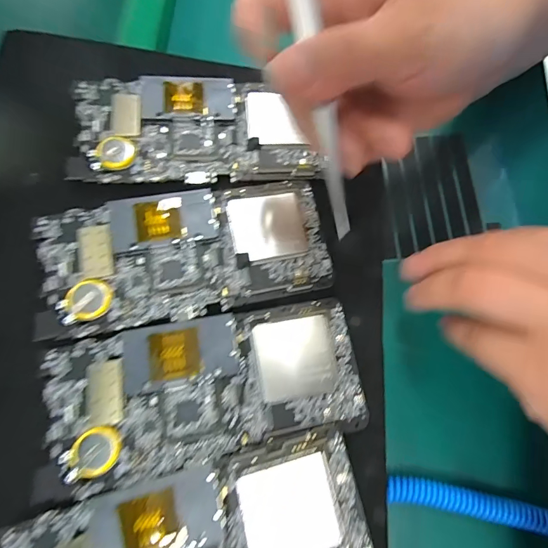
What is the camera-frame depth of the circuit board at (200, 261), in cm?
21.1
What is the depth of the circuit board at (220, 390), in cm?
19.0
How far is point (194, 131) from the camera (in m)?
0.23
